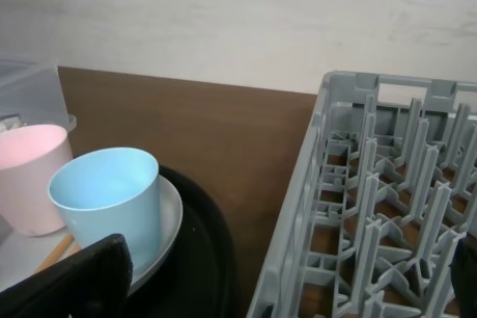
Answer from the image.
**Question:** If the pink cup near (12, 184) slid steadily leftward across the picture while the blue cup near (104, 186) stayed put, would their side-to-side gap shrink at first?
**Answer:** No

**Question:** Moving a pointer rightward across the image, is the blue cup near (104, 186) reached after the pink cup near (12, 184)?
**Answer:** Yes

